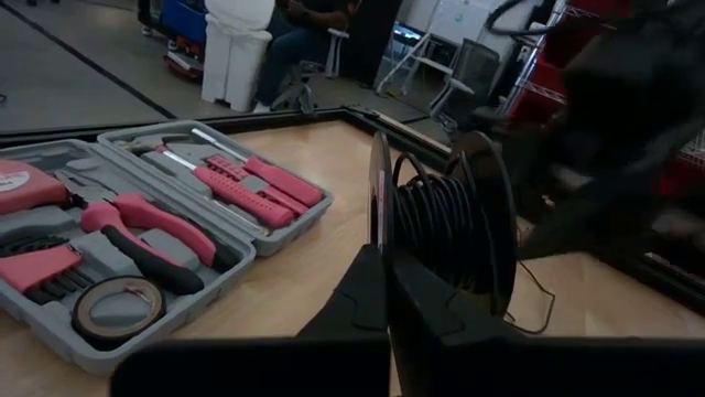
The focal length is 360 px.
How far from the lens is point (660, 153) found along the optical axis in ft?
0.703

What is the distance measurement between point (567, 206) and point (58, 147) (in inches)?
15.13

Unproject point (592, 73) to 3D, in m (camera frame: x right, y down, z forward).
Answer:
(0.139, -0.075, 0.208)

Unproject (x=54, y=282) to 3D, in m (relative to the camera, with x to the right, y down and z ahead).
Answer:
(-0.172, 0.047, 0.202)

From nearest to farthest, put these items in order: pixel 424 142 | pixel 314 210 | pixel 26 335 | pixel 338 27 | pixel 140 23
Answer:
1. pixel 26 335
2. pixel 314 210
3. pixel 424 142
4. pixel 338 27
5. pixel 140 23

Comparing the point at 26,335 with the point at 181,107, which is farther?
the point at 181,107

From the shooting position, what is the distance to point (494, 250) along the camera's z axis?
120 millimetres

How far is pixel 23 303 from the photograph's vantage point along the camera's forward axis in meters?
0.177

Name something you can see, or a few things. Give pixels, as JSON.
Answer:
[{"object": "cord spool", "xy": [441, 227]}]

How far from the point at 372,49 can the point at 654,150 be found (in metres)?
3.850

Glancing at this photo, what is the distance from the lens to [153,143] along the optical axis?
351 mm

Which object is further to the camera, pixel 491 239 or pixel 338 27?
pixel 338 27

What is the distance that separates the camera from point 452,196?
5.13 inches

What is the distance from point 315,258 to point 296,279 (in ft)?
0.113

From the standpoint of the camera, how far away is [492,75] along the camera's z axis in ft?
10.632

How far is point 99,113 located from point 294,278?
231.0 cm

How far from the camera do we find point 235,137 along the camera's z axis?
478 millimetres

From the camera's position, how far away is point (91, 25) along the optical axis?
130.96 inches
